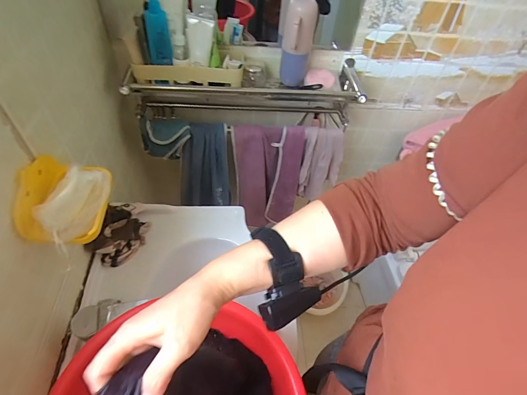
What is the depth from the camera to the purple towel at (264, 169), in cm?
96.7
